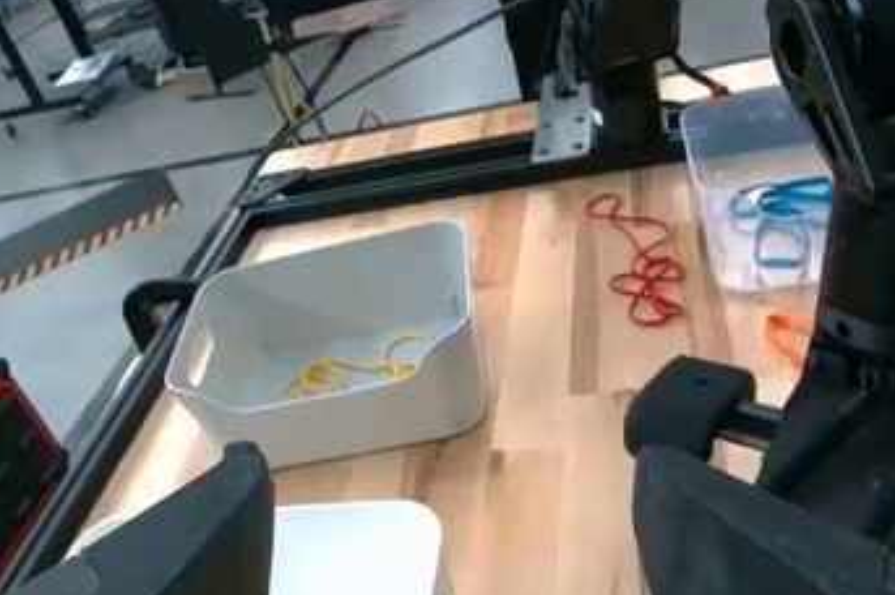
Measured across, the white basket at pixel (x=306, y=309) comes to 8 inches.
The white basket at pixel (x=306, y=309) is at a depth of 25 inches.
